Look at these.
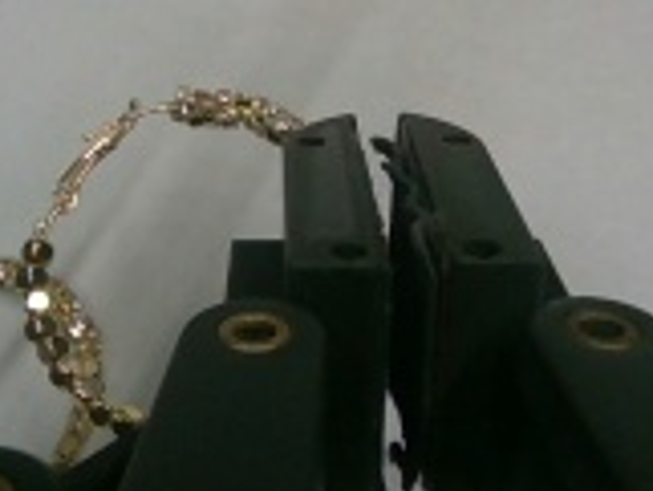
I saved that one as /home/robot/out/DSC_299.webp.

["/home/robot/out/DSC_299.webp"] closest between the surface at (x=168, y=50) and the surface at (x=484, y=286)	the surface at (x=484, y=286)
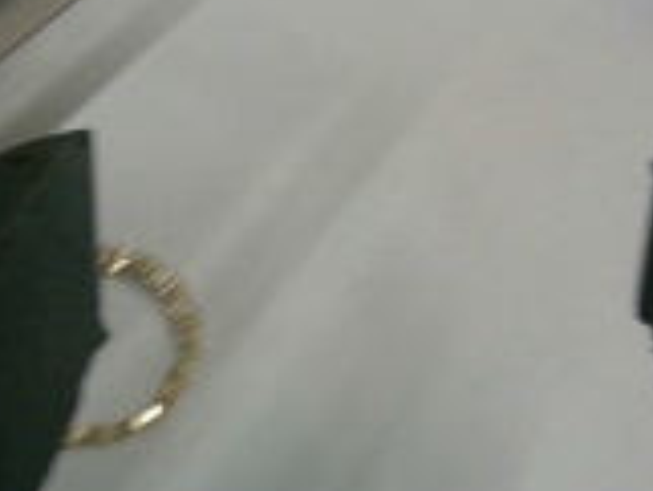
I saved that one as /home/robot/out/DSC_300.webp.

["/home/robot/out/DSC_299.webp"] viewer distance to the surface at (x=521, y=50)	16.2cm
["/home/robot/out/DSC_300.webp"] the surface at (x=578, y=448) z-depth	18.9cm
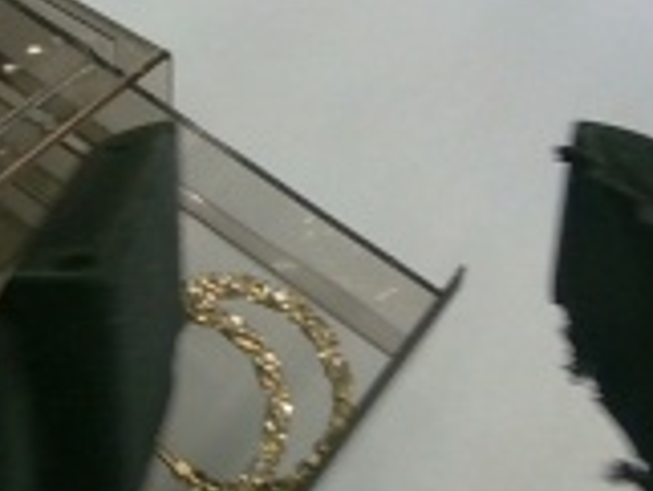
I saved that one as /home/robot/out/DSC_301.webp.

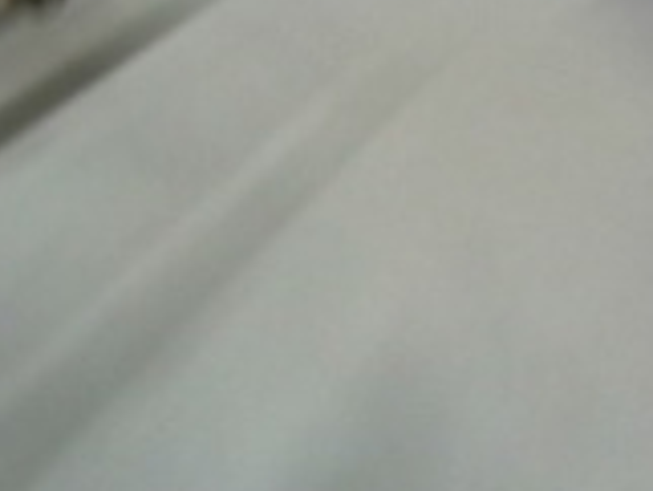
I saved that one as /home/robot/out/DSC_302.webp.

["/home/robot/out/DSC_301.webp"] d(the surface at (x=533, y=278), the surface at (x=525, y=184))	3.8cm
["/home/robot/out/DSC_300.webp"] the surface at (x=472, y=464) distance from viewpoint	18.4cm
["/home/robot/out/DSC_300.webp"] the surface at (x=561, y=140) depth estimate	23.1cm
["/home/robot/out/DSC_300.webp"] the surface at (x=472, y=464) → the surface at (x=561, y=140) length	9.2cm
